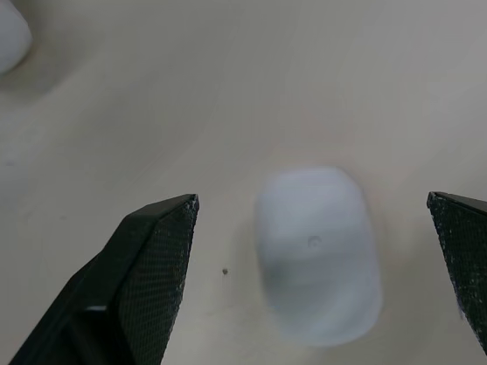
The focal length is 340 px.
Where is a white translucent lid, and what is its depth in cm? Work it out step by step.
Position in the image: (319, 255)
Opposite edges: (301, 168), (332, 345)
Size in the image = sqrt((332 - 301)**2 + (345 - 168)**2) = 180 px
True size ~ 6.2 cm
Distance = focal length * true size / size in the image = 340 * 6.2 / 180 = 11.7 cm
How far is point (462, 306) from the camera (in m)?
0.085
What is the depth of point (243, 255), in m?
0.119
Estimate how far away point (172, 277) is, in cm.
7.9
